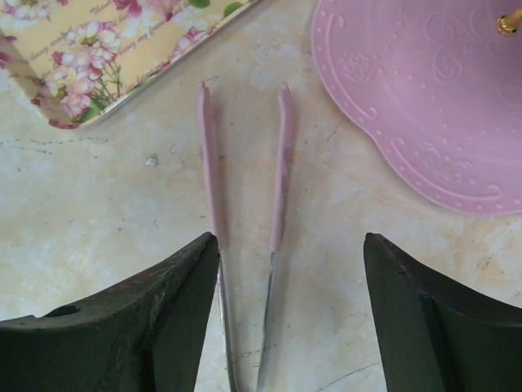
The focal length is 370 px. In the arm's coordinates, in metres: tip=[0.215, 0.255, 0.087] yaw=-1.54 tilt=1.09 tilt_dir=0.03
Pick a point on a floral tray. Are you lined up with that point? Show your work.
Floral tray: at (82, 38)
Spot straight below the gripper: (296, 250)
Gap right in the image ≈ -0.140 m
Gap up in the image ≈ 0.134 m
Image right, in the arm's axes = (cos(yaw), sin(yaw)) = (cos(-1.54), sin(-1.54)) = (0.031, -1.000)
Image up, in the arm's axes = (-sin(yaw), cos(yaw)) = (1.000, 0.031)
Move = gap right · image right + gap up · image up = -0.140 · (0.031, -1.000) + 0.134 · (1.000, 0.031) = (0.130, 0.144) m
Goal = tip + move = (0.215, 0.255) + (0.130, 0.144) = (0.345, 0.399) m
Distance to move = √(0.130² + 0.144²) = 0.194 m
Lined up (within 0.02 m)? 0.194 ≥ 0.02, so no
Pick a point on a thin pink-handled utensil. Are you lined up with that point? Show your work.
Thin pink-handled utensil: at (205, 111)
Spot straight below the gripper: (296, 250)
Gap right in the image ≈ -0.057 m
Gap up in the image ≈ 0.085 m
Image right, in the arm's axes = (cos(yaw), sin(yaw)) = (cos(-1.54), sin(-1.54)) = (0.031, -1.000)
Image up, in the arm's axes = (-sin(yaw), cos(yaw)) = (1.000, 0.031)
Move = gap right · image right + gap up · image up = -0.057 · (0.031, -1.000) + 0.085 · (1.000, 0.031) = (0.083, 0.060) m
Goal = tip + move = (0.215, 0.255) + (0.083, 0.060) = (0.298, 0.315) m
Distance to move = √(0.083² + 0.060²) = 0.102 m
Lined up (within 0.02 m)? 0.102 ≥ 0.02, so no
